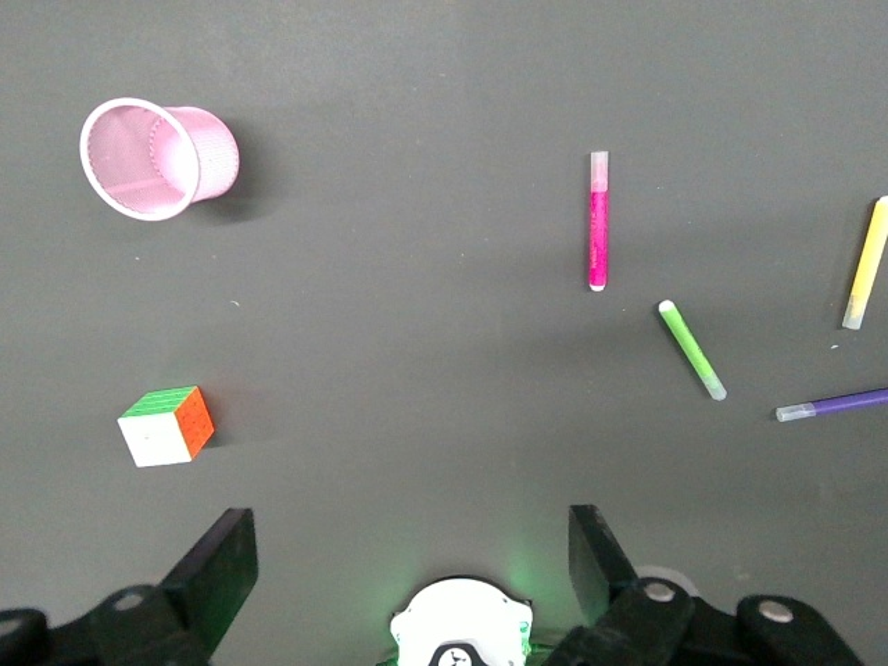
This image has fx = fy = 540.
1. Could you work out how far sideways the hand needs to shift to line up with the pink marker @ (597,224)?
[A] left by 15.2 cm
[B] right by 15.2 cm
B
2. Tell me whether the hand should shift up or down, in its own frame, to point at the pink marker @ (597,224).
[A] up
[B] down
A
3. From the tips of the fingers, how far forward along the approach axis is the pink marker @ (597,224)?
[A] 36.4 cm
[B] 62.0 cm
A
